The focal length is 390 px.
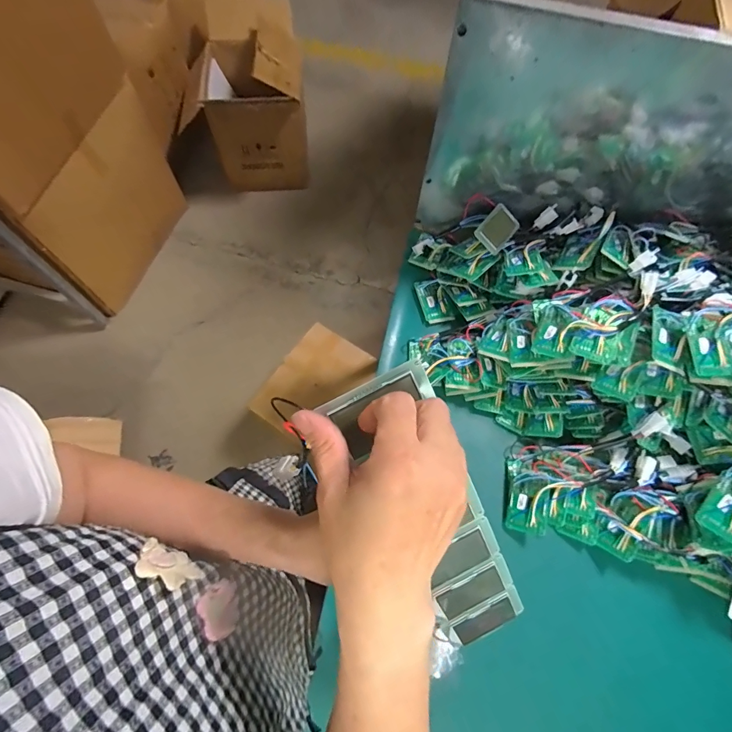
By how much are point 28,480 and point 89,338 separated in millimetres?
1525

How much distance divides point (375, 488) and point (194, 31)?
81.87 inches

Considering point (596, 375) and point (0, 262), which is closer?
point (596, 375)

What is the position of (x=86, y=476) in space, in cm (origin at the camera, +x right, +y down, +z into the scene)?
(-21.3, 8.4, 29.6)

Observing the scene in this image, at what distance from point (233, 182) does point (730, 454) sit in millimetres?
1925

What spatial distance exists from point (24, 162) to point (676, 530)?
1.525 meters

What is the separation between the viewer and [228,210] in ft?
6.151

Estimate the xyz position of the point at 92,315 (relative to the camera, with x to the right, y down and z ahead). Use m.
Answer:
(-1.033, -0.190, 1.474)

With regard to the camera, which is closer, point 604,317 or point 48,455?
point 48,455

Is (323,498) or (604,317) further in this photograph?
(604,317)

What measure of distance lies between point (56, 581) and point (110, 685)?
2.22 inches

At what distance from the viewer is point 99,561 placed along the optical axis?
0.695 ft

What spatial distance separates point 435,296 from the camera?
2.148 ft

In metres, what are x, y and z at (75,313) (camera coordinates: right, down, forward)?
(-1.084, -0.194, 1.456)

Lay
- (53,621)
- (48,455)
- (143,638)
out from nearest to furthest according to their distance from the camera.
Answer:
1. (53,621)
2. (143,638)
3. (48,455)

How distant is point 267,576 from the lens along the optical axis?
35.3 cm

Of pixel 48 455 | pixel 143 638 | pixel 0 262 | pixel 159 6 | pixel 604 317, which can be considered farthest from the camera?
pixel 159 6

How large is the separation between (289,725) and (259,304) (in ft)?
4.837

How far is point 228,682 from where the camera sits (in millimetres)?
252

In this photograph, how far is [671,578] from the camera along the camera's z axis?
1.669 feet

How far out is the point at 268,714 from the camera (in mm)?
278

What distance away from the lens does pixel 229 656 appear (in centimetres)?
26.8

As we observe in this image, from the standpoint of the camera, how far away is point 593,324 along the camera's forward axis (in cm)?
49.4
